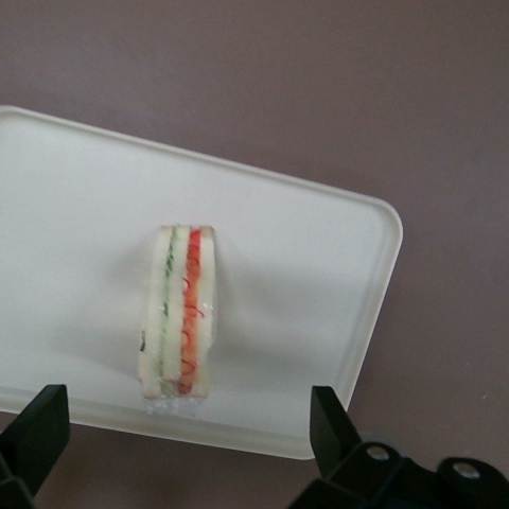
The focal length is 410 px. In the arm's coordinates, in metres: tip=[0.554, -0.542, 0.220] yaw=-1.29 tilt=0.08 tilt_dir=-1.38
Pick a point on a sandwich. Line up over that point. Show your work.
Sandwich: at (181, 318)
Going straight down, the gripper lands at: (189, 294)
Offset right in the image ≈ -0.007 m
Offset up in the image ≈ -0.018 m
Image right, in the arm's axes = (cos(yaw), sin(yaw)) = (cos(-1.29), sin(-1.29)) = (0.277, -0.961)
Image up, in the arm's axes = (-sin(yaw), cos(yaw)) = (0.961, 0.277)
Move = offset right × image right + offset up × image up = -0.007 × (0.277, -0.961) + (-0.018) × (0.961, 0.277) = (-0.019, 0.002) m
Goal = tip + move = (0.554, -0.542) + (-0.019, 0.002) = (0.535, -0.540) m
Distance to move = √((-0.019)² + 0.002²) = 0.019 m
Lined up already (within 0.02 m)? 0.019 < 0.02, so yes
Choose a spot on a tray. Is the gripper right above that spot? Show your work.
Tray: at (40, 233)
Going straight down, the gripper lands at: (189, 294)
Offset right in the image ≈ -0.127 m
Offset up in the image ≈ 0.042 m
Image right, in the arm's axes = (cos(yaw), sin(yaw)) = (cos(-1.29), sin(-1.29)) = (0.277, -0.961)
Image up, in the arm's axes = (-sin(yaw), cos(yaw)) = (0.961, 0.277)
Move = offset right × image right + offset up × image up = -0.127 × (0.277, -0.961) + 0.042 × (0.961, 0.277) = (0.005, 0.134) m
Goal = tip + move = (0.554, -0.542) + (0.005, 0.134) = (0.559, -0.408) m
Distance to move = √(0.005² + 0.134²) = 0.134 m
Lined up (within 0.02 m)? 0.134 ≥ 0.02, so no
